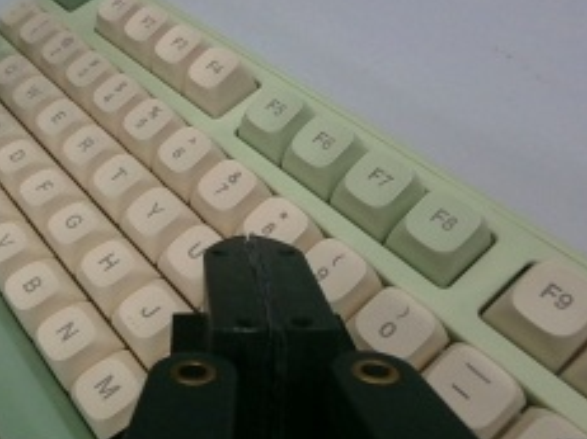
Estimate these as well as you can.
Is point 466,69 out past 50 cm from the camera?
no
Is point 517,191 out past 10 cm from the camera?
yes
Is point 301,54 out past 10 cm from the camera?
yes
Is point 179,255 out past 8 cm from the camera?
yes
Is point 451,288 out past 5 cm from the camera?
yes
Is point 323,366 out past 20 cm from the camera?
no
